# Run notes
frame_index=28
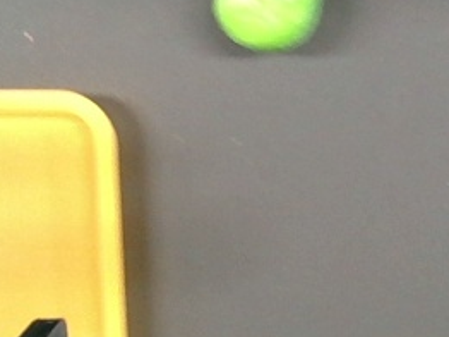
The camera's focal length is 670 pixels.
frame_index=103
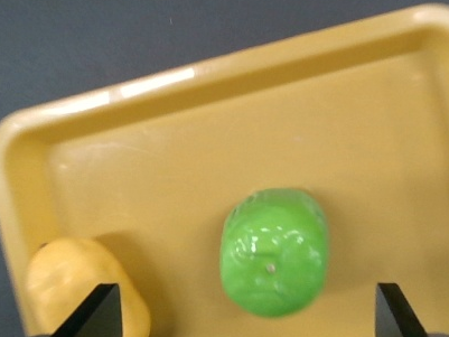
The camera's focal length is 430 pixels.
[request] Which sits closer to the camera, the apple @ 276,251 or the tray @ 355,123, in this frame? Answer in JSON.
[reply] {"answer": "apple"}
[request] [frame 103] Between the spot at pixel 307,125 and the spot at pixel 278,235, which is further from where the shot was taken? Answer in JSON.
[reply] {"answer": "spot at pixel 307,125"}
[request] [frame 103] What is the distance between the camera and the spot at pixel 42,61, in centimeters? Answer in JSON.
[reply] {"answer_cm": 32.0}
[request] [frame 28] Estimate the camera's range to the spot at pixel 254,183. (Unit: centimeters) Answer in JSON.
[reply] {"answer_cm": 50.4}
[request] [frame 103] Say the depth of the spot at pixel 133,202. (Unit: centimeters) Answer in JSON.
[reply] {"answer_cm": 31.9}
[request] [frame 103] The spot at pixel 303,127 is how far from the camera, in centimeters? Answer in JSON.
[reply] {"answer_cm": 29.6}
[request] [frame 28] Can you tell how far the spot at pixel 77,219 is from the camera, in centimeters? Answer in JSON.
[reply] {"answer_cm": 52.7}
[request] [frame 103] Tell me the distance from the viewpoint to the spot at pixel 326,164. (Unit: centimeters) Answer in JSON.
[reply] {"answer_cm": 29.5}
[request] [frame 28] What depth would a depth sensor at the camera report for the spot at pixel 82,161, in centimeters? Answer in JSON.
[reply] {"answer_cm": 51.6}
